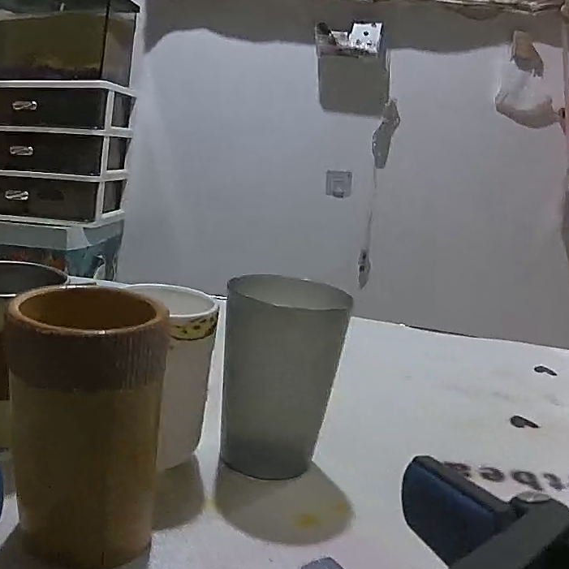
**Question:** If this photo were flipped horizontally, which side of the white cup at (192, 311) would the tall bamboo-brown cylinder cup at (84, 351) appear on, right or left? Answer in JSON.
**Answer:** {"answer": "right"}

**Question:** If the arm drove the camera straight at either of the tall bamboo-brown cylinder cup at (84, 351) or the white cup at (192, 311) at the same speed, which would leave less time to stop before impact? Answer in JSON.
**Answer:** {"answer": "the tall bamboo-brown cylinder cup"}

**Question:** If a sheet were pulled sideways across the picture so it covered the white cup at (192, 311) before the grey tumbler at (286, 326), which side would it come from, left or right? Answer in JSON.
**Answer:** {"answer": "left"}

**Question:** If depth is the z coordinate along the optical axis, pointing away from the lens, is the depth of the tall bamboo-brown cylinder cup at (84, 351) lower than that of the white cup at (192, 311)? Answer in JSON.
**Answer:** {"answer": "yes"}

**Question:** Measuring how far the tall bamboo-brown cylinder cup at (84, 351) is from the grey tumbler, with the tape's end hooked on the grey tumbler, which way does the tape run across the photo: right or left? Answer in JSON.
**Answer:** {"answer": "left"}

